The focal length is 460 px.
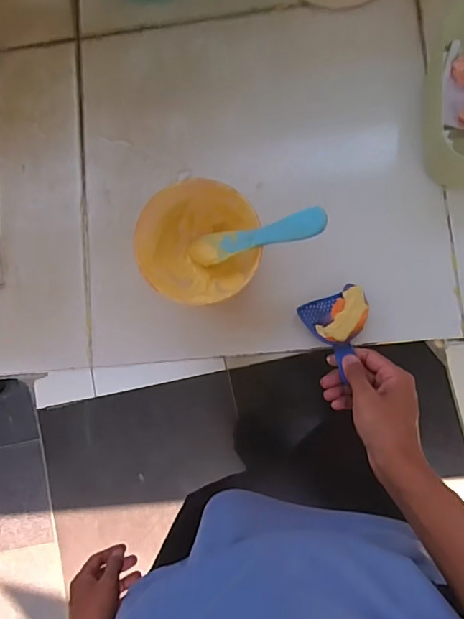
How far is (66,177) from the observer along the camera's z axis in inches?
21.04

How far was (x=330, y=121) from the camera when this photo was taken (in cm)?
50.9

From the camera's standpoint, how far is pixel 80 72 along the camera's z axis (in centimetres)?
54.5

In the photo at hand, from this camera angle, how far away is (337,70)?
0.510 metres

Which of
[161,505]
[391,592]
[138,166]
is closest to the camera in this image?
[391,592]

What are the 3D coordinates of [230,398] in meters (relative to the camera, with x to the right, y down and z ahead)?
(-0.005, 0.254, 1.310)

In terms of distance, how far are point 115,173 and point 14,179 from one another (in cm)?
12.3

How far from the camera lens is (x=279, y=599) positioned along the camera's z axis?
32.5 centimetres

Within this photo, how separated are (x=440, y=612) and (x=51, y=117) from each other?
0.622 m

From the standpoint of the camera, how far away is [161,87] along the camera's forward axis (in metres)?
0.533

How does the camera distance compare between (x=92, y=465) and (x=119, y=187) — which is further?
(x=92, y=465)

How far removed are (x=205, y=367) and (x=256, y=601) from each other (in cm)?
100.1

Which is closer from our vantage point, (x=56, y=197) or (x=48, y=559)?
(x=56, y=197)

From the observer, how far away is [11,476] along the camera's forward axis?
137.1 cm

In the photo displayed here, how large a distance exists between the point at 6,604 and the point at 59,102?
1447 millimetres

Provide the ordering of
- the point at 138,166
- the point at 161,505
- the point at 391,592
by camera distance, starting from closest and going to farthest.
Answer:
the point at 391,592, the point at 138,166, the point at 161,505

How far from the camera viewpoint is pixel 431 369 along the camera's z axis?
49.35 inches

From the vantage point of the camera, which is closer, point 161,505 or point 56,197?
point 56,197

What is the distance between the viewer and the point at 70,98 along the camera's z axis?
0.544m

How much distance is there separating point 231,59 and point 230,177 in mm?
139

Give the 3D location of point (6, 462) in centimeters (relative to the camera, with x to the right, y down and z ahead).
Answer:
(-68.2, 46.4, 138.3)

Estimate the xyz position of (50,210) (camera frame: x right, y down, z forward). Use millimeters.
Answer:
(-211, -115, 531)

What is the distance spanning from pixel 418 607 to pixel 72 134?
571 mm
